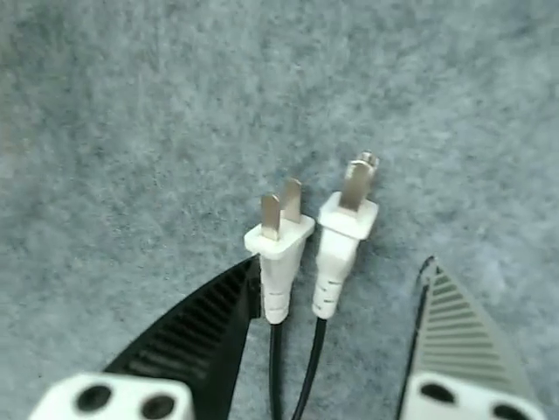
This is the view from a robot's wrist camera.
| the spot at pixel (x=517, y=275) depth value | 117 millimeters |
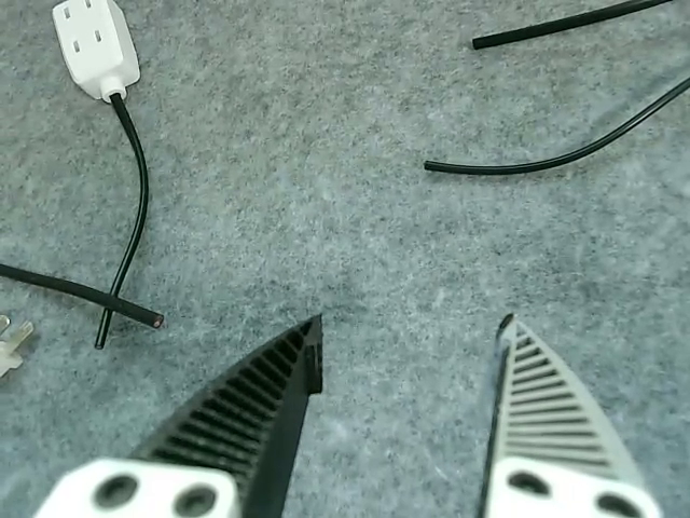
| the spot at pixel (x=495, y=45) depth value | 209 millimeters |
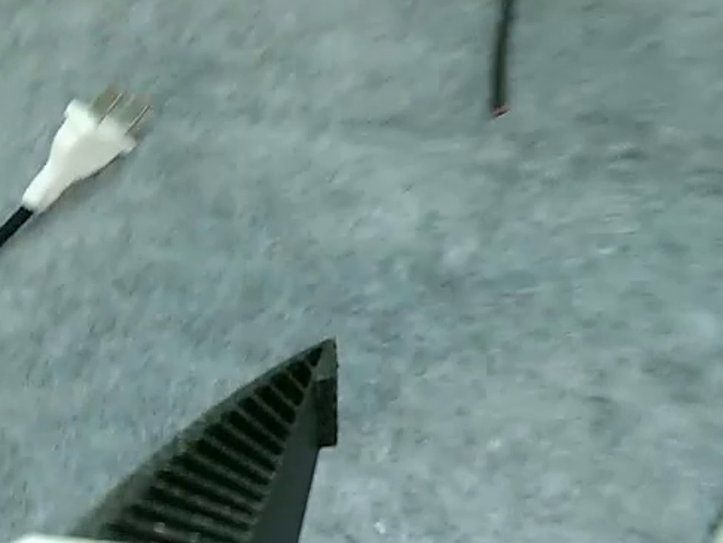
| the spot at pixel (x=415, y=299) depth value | 188 millimeters |
